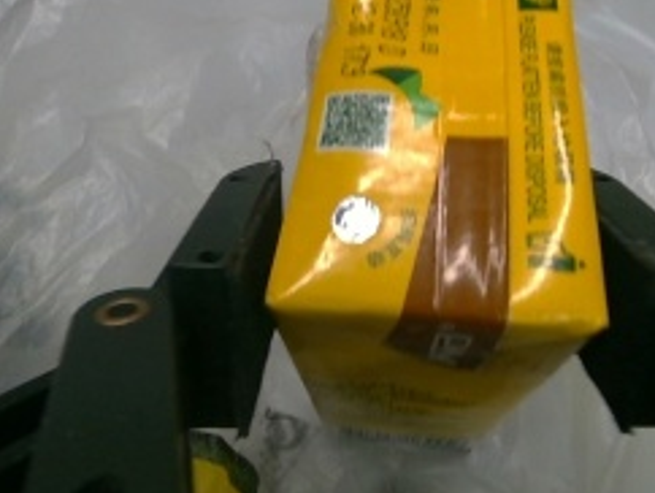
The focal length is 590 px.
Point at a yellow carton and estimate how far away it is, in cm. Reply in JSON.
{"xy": [442, 174], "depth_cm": 7.1}
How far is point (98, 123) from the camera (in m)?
0.198
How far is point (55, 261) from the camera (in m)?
0.178
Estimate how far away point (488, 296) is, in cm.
6.5
